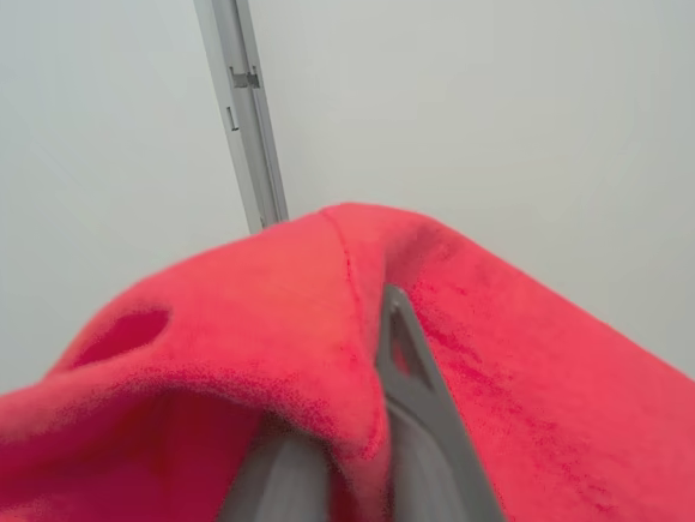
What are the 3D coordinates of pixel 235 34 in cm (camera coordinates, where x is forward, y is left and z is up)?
(89.5, 17.2, 34.8)

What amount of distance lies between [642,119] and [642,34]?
87 millimetres

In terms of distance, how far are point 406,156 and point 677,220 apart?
346 mm

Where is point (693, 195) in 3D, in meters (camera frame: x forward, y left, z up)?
(0.627, -0.368, 0.070)

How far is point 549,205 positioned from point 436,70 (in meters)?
0.221

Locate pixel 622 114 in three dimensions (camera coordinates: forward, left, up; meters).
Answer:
(0.635, -0.297, 0.158)

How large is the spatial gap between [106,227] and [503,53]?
1.747 ft

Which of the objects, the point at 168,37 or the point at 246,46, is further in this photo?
the point at 246,46

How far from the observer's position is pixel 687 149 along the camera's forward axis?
61.2cm

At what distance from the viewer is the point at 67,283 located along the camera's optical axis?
28.31 inches

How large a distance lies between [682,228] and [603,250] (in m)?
0.091

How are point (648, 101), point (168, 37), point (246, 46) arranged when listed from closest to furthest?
point (648, 101) < point (168, 37) < point (246, 46)

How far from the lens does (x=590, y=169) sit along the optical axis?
0.682 meters

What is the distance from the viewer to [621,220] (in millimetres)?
684

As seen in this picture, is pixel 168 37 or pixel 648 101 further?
pixel 168 37

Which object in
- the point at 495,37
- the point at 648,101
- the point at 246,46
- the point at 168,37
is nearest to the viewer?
the point at 648,101

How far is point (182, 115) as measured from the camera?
31.34 inches

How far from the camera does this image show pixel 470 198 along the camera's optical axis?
0.795 meters

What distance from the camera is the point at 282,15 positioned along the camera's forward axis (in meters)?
0.847

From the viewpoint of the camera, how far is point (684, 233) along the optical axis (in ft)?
2.126

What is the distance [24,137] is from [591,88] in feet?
2.065

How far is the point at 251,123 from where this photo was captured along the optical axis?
37.54 inches

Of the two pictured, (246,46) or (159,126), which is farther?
(246,46)
